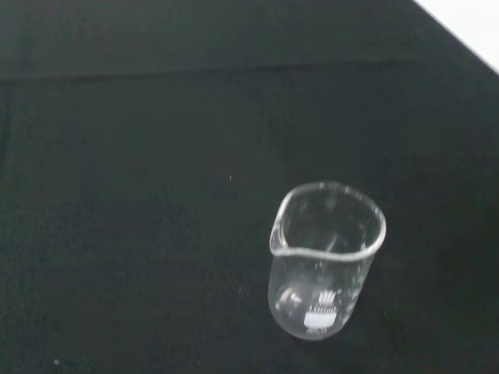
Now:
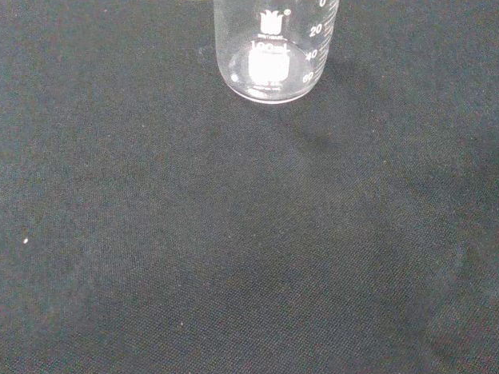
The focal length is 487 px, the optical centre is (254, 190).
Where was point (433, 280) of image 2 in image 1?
out of view
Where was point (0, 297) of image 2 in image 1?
out of view
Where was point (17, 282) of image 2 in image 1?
out of view
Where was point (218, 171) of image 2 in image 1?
out of view
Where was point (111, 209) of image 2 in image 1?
out of view
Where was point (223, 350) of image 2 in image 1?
out of view
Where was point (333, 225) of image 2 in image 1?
out of view
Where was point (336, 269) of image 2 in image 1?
out of view
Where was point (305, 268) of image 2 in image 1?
out of view
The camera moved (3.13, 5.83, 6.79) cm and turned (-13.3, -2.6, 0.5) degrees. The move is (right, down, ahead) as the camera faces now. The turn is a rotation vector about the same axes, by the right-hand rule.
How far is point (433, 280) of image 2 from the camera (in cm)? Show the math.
Match in image 1: out of view, so can't triangulate
Depth ≈ 17.8 cm
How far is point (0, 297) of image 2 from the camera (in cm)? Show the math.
Match in image 1: out of view, so can't triangulate
Depth ≈ 16.7 cm
